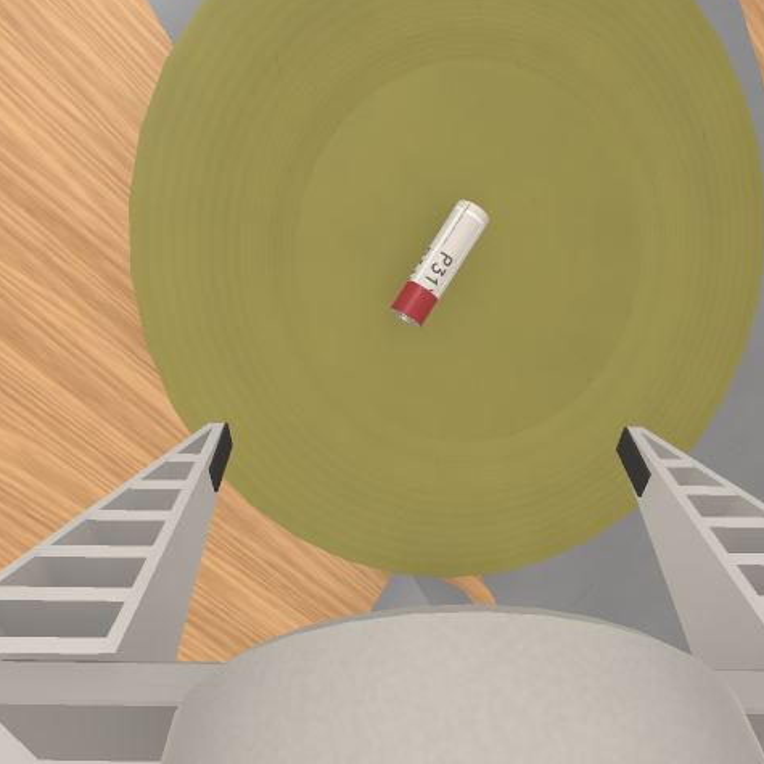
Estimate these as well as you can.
[request] What's the horizontal offset of the battery at pixel (439,262) from the tool tip in this view, in millimetres? Roughly is fine.
[reply] 11 mm to the right
[request] For the fingertips, which is closer: pixel (26,20) or the plate at pixel (541,317)?
A. the plate at pixel (541,317) B. pixel (26,20)
[reply] A
[request] Does pixel (382,134) sit on the left-hand side of the gripper in this picture?
A. No B. Yes
[reply] B
[request] In image terms, is pixel (242,615) left of the end effector?
A. Yes B. No
[reply] A
[request] Along the gripper's pointing direction, would pixel (242,615) lie beyond a 10 mm advance?
A. No B. Yes
[reply] B
[request] Along the gripper's axis, how far is the battery at pixel (439,262) ahead of the jaws?
A. 93 mm B. 188 mm
[reply] A
